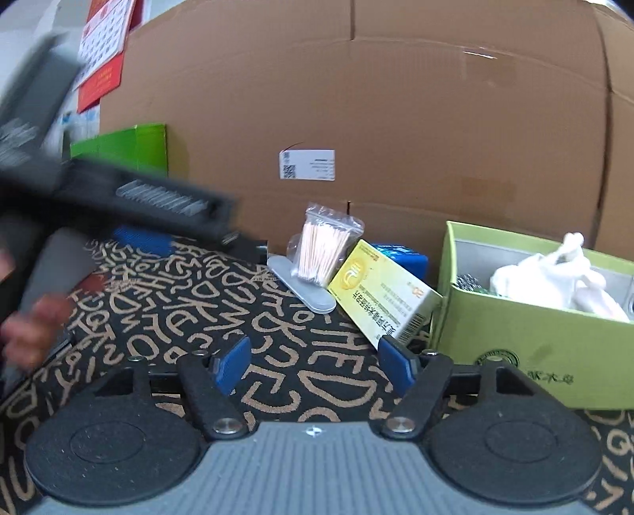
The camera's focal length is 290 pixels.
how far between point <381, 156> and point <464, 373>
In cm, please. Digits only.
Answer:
30.5
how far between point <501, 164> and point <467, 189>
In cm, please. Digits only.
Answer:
5.4
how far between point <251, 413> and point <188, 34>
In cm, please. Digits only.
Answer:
57.0
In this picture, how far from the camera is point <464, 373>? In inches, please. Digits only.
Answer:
3.1
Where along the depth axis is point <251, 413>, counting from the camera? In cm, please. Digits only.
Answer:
17.7
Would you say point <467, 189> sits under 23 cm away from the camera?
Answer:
no
